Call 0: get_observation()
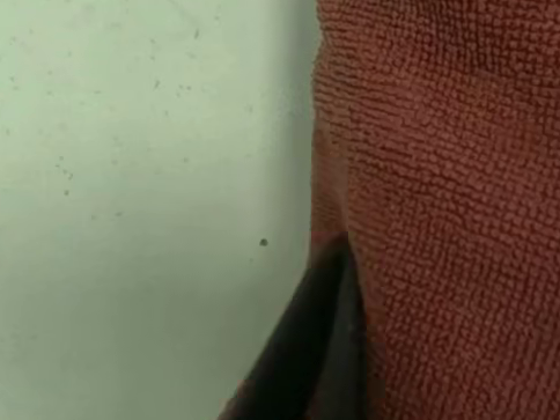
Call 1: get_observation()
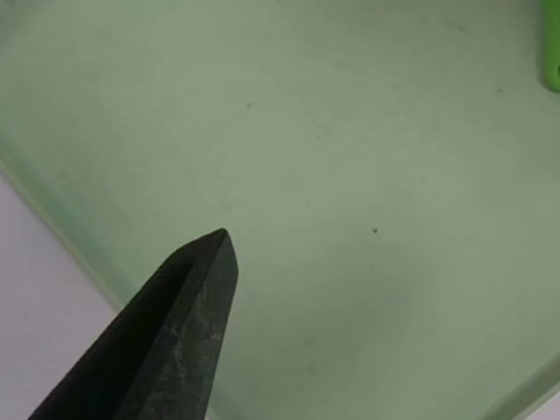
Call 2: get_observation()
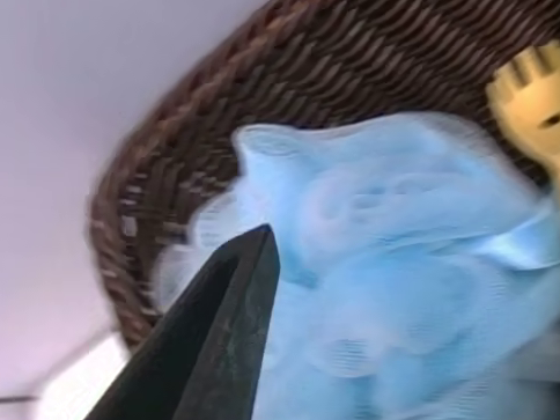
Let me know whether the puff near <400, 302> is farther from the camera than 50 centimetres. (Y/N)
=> N.
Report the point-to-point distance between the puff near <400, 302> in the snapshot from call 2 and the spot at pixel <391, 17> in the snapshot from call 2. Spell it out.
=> Eleven centimetres.
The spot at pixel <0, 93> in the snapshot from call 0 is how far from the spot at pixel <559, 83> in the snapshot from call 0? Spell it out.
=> Eleven centimetres.
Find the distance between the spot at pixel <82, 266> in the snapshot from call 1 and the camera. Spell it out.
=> Thirty centimetres.
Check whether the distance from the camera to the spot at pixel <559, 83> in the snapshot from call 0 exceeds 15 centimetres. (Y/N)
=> N.
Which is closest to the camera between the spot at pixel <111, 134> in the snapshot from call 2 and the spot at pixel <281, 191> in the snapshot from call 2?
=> The spot at pixel <281, 191> in the snapshot from call 2.
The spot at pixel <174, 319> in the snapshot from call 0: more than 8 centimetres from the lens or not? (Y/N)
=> Y.
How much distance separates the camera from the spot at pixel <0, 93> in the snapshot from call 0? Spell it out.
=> Sixteen centimetres.
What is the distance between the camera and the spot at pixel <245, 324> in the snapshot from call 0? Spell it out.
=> Sixteen centimetres.
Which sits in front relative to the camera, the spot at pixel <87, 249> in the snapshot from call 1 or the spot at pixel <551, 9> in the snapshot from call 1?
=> The spot at pixel <551, 9> in the snapshot from call 1.
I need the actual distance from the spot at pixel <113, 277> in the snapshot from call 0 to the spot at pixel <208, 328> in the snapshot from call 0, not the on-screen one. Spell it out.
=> Two centimetres.
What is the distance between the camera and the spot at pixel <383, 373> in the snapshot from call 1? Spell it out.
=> Twenty-seven centimetres.
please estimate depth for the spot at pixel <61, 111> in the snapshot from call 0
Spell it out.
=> Sixteen centimetres.
